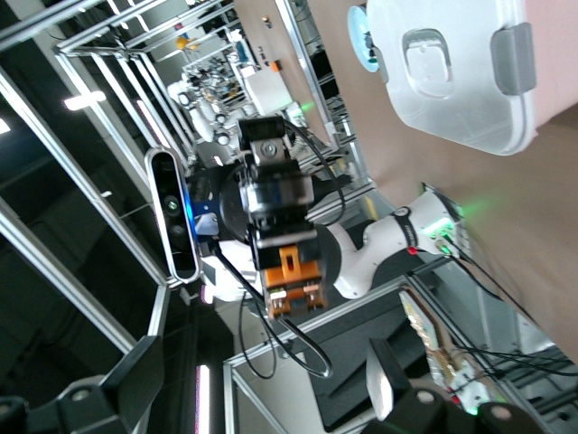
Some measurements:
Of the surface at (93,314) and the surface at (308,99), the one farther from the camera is the surface at (308,99).
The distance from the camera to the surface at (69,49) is 196.8 centimetres.
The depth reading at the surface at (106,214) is 151.5 centimetres.
